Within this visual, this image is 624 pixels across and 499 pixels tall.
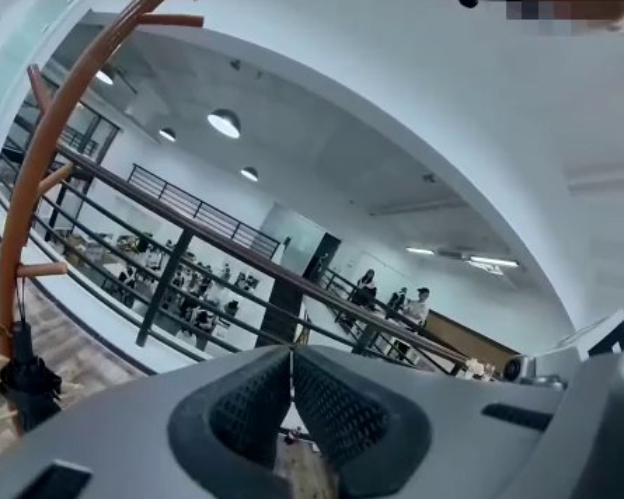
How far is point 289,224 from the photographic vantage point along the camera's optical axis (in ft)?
24.189

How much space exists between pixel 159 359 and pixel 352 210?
6.603m

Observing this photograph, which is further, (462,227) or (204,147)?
(204,147)

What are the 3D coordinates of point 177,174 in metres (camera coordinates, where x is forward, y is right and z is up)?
(6.286, -4.685, 2.628)

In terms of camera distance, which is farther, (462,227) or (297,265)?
(297,265)

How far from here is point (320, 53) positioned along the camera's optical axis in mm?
1100

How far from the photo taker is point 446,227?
17.076 feet

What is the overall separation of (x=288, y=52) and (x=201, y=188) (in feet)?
21.893

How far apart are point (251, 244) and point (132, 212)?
443.5 cm

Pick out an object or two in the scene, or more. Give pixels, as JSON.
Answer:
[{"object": "umbrella", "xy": [27, 377]}, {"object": "stand", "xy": [53, 139]}]

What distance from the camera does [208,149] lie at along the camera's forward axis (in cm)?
602.7

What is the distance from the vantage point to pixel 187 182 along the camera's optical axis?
641.7 cm

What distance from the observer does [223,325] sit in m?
5.463

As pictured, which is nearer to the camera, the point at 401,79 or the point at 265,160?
the point at 401,79

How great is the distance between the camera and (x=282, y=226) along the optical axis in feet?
24.058

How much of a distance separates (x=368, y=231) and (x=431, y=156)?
5.890 metres

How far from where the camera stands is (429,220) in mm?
5354

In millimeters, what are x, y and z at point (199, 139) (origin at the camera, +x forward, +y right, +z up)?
(5705, -3541, 3533)
